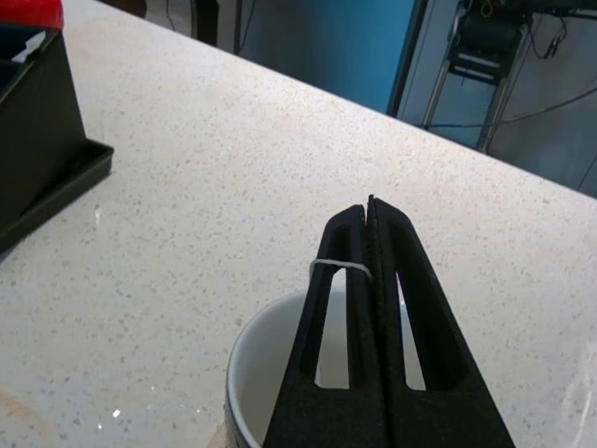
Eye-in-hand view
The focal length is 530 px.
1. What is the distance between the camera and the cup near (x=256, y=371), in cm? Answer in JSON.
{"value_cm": 18.6}
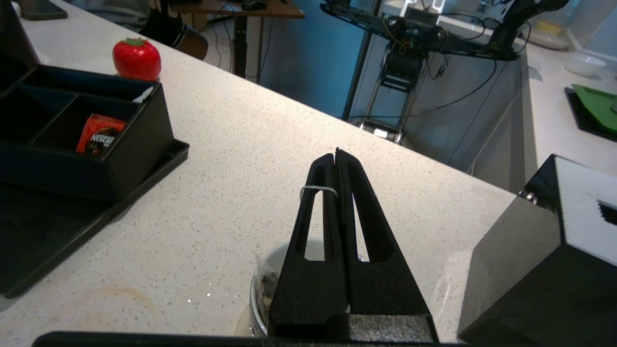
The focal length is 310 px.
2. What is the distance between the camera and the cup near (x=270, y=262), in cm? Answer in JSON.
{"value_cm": 21.0}
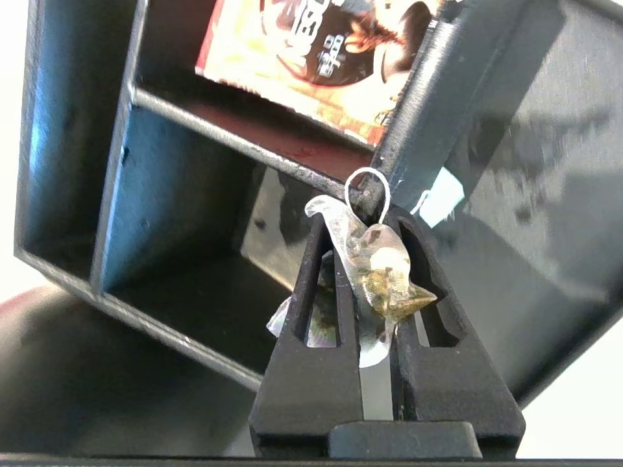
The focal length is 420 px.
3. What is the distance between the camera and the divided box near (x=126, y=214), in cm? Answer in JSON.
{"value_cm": 15.6}
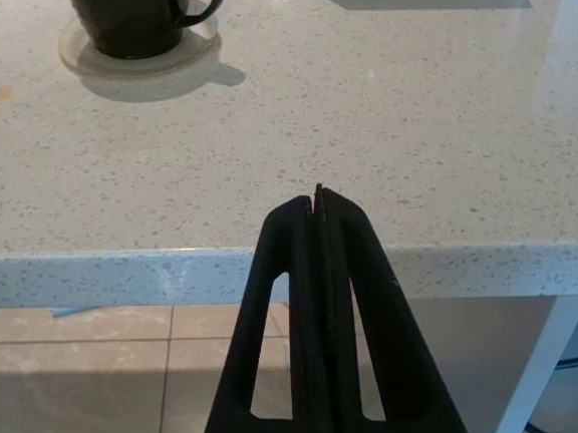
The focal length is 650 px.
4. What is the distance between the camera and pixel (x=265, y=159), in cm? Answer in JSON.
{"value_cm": 33.7}
